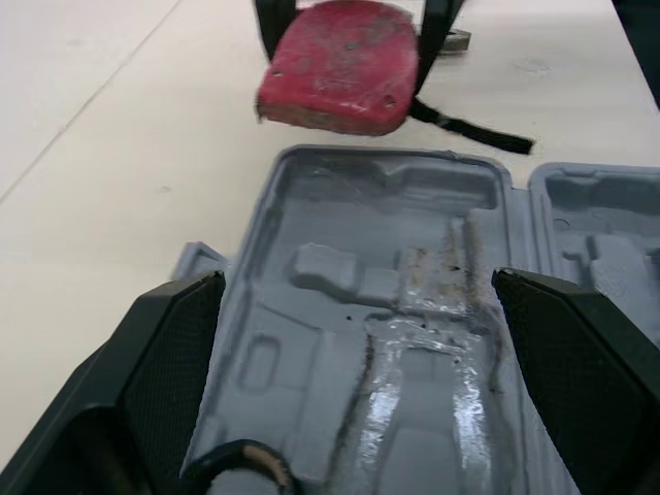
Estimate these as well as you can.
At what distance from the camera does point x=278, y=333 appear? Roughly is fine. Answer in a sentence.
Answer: Point x=278, y=333 appears at a camera distance of 172 millimeters.
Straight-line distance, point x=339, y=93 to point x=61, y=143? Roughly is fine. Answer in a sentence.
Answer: The actual distance between point x=339, y=93 and point x=61, y=143 is close to 255 millimeters.
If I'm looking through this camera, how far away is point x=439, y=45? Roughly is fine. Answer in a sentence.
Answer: The photo places point x=439, y=45 at a depth of 158 millimeters.
